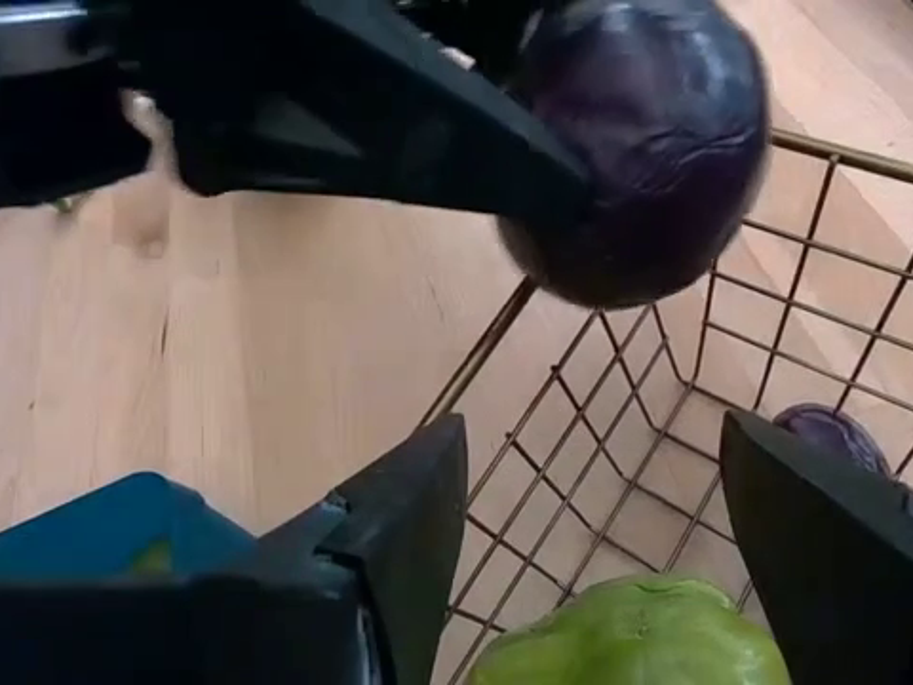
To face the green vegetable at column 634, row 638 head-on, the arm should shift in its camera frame down.
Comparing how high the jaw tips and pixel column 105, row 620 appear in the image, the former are higher.
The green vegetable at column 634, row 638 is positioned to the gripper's right.
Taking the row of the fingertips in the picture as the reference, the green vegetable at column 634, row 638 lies below it.
